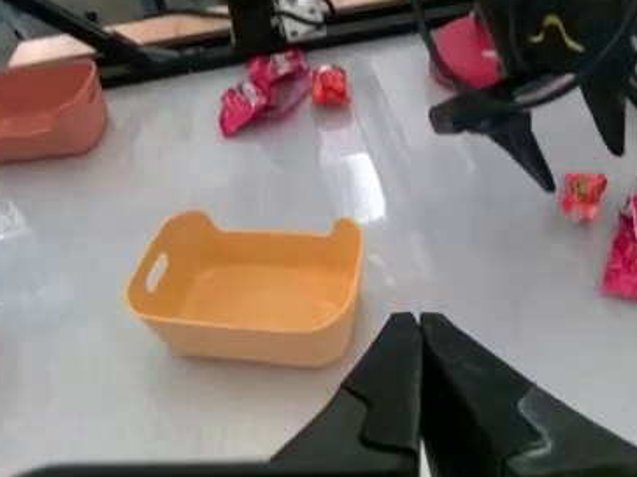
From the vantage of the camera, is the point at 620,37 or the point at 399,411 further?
the point at 620,37

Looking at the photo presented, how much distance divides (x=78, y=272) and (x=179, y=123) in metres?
0.218

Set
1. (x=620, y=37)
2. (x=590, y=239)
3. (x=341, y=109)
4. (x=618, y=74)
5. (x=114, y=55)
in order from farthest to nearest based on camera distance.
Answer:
(x=114, y=55) > (x=341, y=109) > (x=590, y=239) > (x=618, y=74) > (x=620, y=37)

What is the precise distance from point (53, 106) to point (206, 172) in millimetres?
226

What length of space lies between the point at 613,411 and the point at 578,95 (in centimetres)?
36.2

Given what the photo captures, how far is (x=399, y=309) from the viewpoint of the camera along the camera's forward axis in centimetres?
41.9

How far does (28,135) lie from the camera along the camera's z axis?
602mm

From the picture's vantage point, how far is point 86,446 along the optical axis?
0.381 metres

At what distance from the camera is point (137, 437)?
380 millimetres

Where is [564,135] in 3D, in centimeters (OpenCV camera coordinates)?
(23.6, -9.8, 53.1)

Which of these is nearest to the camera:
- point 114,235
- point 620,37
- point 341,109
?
point 620,37

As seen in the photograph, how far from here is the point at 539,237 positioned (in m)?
0.446

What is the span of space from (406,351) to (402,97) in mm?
563

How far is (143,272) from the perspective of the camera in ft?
1.330

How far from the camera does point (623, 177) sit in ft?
1.569

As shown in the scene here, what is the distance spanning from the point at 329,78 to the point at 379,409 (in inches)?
22.76

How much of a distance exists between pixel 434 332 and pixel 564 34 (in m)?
0.352

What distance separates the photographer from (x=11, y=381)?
0.430m

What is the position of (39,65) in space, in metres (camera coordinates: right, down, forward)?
(-0.302, -0.188, 0.651)

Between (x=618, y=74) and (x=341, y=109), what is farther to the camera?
(x=341, y=109)

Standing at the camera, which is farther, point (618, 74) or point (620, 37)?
point (618, 74)

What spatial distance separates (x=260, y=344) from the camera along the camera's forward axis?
1.198 feet

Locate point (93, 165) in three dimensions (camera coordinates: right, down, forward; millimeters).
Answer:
(-229, -75, 609)
